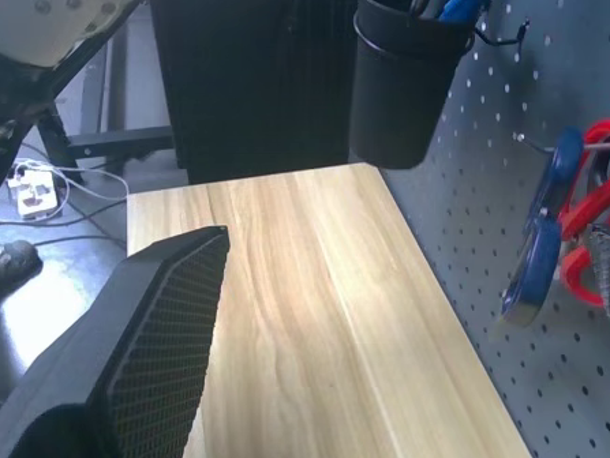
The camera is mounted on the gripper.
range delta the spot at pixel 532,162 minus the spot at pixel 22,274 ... -38 inches
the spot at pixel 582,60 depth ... 11 inches
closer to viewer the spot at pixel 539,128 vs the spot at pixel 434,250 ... The spot at pixel 539,128
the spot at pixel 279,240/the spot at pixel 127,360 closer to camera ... The spot at pixel 127,360
